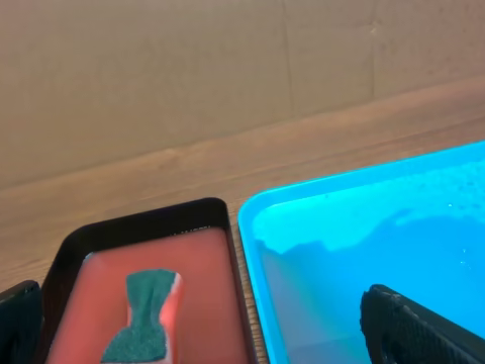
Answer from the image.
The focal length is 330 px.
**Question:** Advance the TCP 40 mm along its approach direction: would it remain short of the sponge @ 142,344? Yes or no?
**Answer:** Yes.

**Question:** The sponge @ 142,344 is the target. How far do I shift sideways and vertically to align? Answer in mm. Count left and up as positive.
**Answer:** [43, -136]

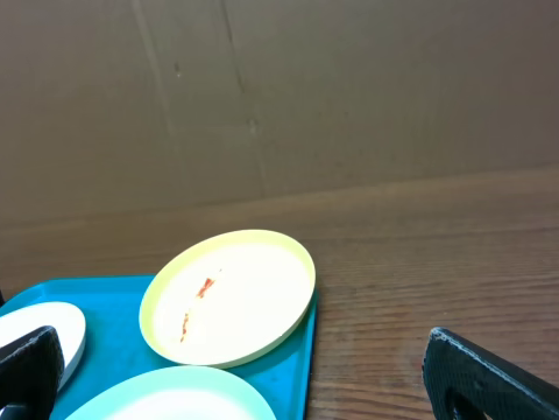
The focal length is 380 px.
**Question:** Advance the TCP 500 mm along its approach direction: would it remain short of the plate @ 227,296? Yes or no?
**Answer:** No.

